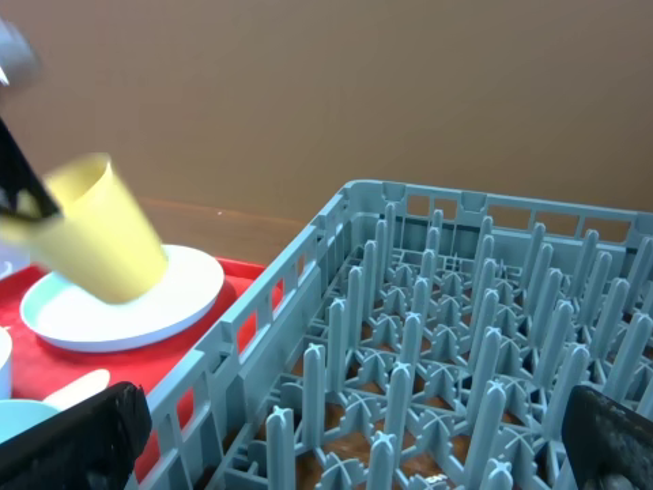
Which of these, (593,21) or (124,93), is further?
(124,93)

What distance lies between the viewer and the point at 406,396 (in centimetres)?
27.9

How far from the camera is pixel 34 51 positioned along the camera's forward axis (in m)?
0.719

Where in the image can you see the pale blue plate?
(127,312)

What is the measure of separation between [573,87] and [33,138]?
84.7cm

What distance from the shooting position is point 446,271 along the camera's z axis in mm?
498

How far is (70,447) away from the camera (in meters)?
0.073

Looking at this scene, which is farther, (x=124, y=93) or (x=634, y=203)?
(x=124, y=93)

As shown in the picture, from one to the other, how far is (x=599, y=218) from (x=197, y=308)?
0.457 meters

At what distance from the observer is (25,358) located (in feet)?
1.248

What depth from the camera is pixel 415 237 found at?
1.727 ft

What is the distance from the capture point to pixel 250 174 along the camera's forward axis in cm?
67.9

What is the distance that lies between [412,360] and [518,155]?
0.334 metres

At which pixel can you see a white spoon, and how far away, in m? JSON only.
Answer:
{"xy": [78, 388], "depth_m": 0.336}

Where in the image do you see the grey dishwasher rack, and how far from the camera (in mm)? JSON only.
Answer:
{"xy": [465, 355], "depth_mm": 385}

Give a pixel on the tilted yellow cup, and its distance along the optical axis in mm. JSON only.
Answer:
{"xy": [91, 232], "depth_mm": 279}

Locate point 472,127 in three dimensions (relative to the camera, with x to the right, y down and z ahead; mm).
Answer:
(188, -151, 554)

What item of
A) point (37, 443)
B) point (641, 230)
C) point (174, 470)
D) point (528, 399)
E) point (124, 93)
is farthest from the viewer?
point (124, 93)

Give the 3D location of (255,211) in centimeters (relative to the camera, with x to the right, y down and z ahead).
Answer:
(-11.0, -5.2, 70.0)

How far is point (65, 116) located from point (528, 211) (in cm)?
73.1

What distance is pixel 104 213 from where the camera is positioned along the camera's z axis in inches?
11.11

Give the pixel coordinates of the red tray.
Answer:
[177, 353]
